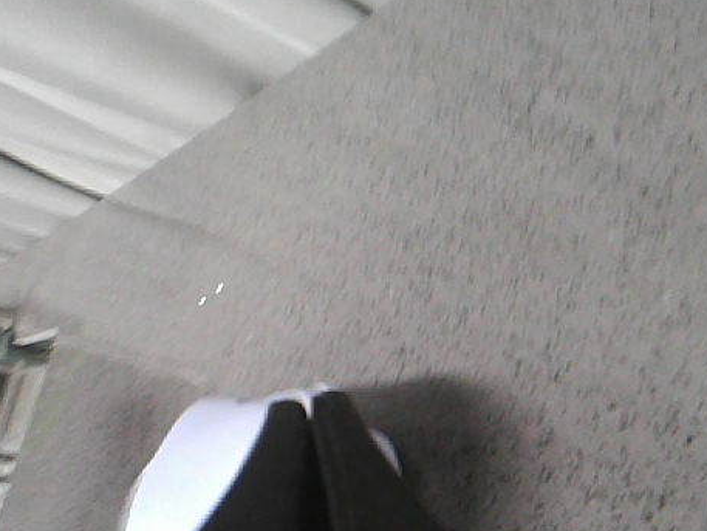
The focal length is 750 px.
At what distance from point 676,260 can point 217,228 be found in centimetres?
43.2

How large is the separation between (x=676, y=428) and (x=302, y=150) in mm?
362

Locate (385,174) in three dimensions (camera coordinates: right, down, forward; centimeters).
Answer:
(2.0, -5.5, 45.8)

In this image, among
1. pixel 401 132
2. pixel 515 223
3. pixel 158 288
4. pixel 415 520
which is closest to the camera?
pixel 415 520

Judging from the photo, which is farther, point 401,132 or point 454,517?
point 401,132

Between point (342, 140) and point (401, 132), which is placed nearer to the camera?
point (401, 132)

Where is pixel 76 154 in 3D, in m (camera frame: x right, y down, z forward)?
(-0.321, -0.129, 0.863)

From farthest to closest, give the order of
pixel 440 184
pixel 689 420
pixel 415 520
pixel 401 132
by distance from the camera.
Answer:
pixel 401 132, pixel 440 184, pixel 689 420, pixel 415 520

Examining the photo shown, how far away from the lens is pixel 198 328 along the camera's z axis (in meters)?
0.604

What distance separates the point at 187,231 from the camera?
0.699 m

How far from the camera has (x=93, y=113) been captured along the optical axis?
75.4 centimetres

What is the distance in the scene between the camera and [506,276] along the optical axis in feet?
1.139

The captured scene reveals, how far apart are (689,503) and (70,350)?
0.767 m

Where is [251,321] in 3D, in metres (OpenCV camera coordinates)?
(-0.073, 0.040, 0.535)

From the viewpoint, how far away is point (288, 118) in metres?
0.602

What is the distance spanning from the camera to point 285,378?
0.470 meters

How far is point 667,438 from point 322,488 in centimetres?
20.6

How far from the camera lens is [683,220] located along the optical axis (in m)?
0.285

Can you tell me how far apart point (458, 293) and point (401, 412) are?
6.4 cm

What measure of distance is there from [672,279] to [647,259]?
0.56 inches

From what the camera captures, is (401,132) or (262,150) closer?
(401,132)

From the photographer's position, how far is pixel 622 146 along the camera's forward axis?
12.57 inches

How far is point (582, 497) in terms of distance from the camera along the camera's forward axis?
10.99 inches
